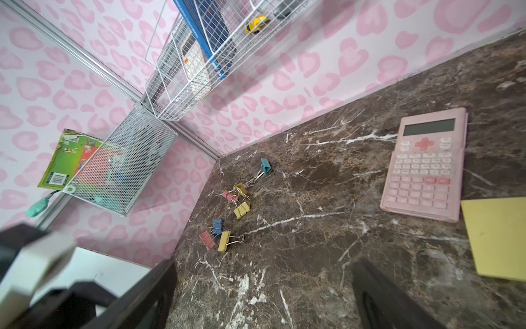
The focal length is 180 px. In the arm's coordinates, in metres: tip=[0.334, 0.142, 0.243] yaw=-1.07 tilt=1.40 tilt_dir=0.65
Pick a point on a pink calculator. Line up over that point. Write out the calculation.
Pink calculator: pixel (425, 165)
Spot straight below the gripper: below the image
Error right in the image ≈ 0.127 m
Error up in the image ≈ 0.161 m
Image right, in the arm's axes = (cos(yaw), sin(yaw)) = (cos(-1.07), sin(-1.07)) = (0.480, -0.877)
Image up, in the arm's axes = (-sin(yaw), cos(yaw)) = (0.877, 0.480)
Move = error right × image right + error up × image up = 0.127 × (0.480, -0.877) + 0.161 × (0.877, 0.480) = (0.202, -0.034) m
Goal = tip + move = (0.334, 0.142) + (0.202, -0.034) = (0.536, 0.108) m
Distance to move = √(0.202² + (-0.034)²) = 0.205 m
Lined up before the move (within 0.02 m)? 0.205 ≥ 0.02, so no
